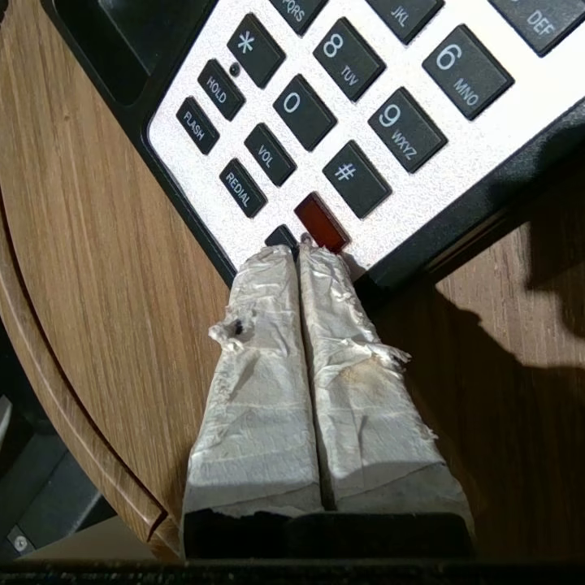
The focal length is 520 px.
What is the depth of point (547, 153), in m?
0.091
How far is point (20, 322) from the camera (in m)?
0.261
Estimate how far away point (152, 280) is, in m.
0.214
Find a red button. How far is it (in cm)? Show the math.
Position in the image: (309, 210)
Edge pixels: (303, 200), (338, 251)
Size in the image = sqrt((338 - 303)^2 + (251 - 200)^2) = 62 px
True size: about 1.5 cm
Depth = focal length * true size / size in the image = 520 * 1.5 / 62 = 12.6 cm
